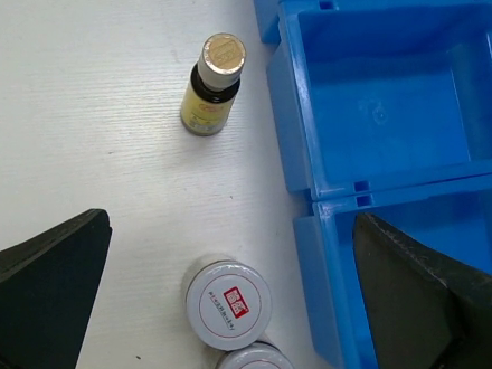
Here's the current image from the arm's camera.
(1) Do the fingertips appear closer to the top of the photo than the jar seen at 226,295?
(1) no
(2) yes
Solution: 2
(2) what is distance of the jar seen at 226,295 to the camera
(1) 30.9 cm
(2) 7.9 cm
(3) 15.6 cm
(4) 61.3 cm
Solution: 1
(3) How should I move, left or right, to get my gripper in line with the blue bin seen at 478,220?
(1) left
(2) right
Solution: 2
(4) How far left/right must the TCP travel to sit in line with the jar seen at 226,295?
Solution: left 0.8 cm
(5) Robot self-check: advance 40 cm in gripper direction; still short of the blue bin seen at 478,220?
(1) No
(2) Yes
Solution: 1
